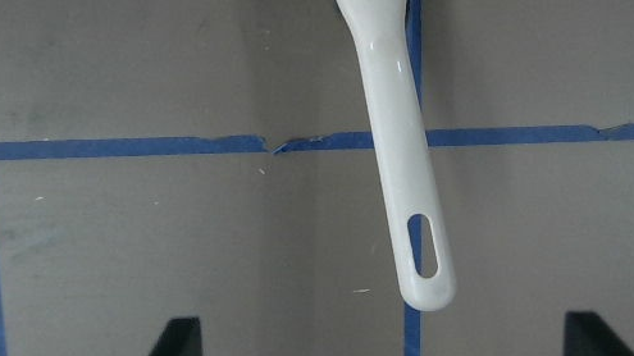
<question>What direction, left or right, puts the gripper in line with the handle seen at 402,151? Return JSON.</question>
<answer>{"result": "right"}</answer>
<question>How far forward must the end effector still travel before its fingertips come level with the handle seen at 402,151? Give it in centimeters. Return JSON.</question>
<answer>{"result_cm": 10.3}</answer>
